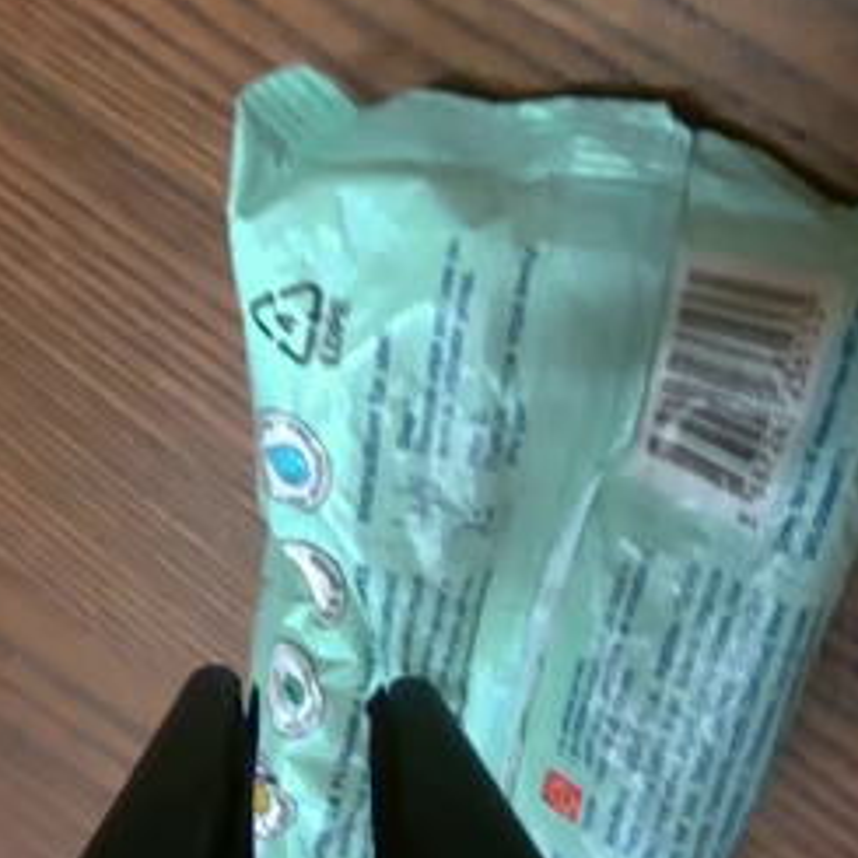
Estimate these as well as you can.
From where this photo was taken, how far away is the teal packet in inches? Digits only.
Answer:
4.8
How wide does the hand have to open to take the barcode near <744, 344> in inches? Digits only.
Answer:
0.6
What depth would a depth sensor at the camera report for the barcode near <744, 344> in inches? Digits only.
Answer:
4.6
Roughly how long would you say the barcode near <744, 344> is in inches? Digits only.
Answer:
0.9
